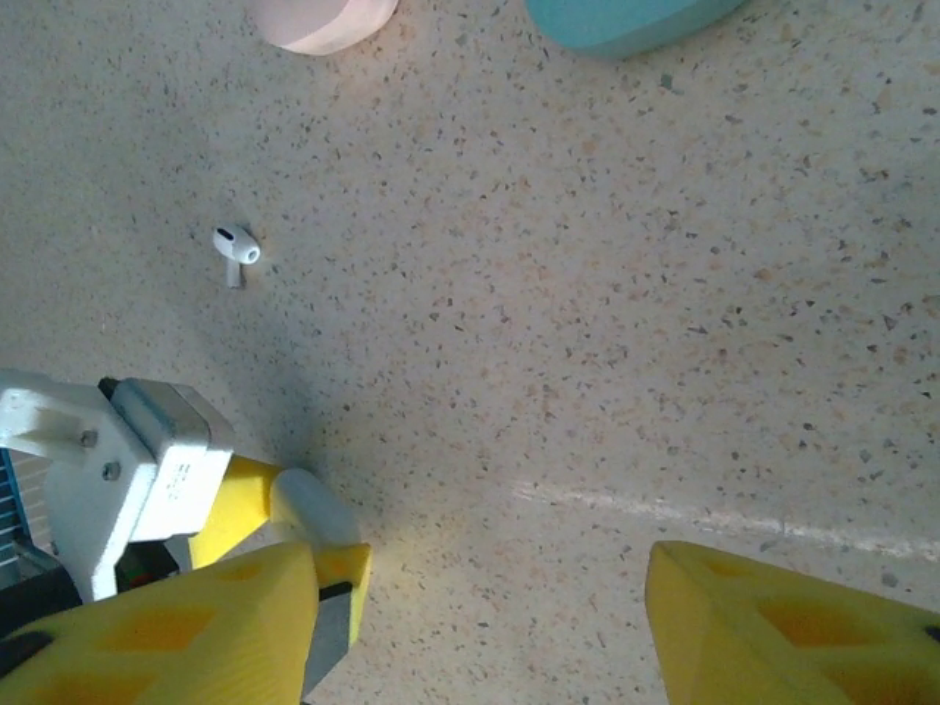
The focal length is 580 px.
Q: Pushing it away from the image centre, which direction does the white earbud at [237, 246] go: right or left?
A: Left
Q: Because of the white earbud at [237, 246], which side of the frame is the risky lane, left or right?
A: Left
